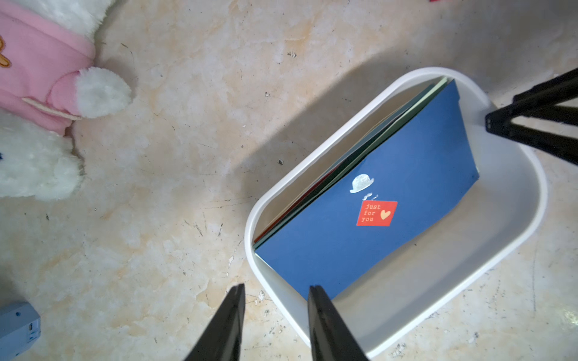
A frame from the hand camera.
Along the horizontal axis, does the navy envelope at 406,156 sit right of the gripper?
Yes
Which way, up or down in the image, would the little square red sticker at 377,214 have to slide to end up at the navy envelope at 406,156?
Up
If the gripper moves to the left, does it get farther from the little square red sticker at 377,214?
Yes
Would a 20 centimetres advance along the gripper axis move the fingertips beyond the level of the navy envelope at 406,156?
Yes
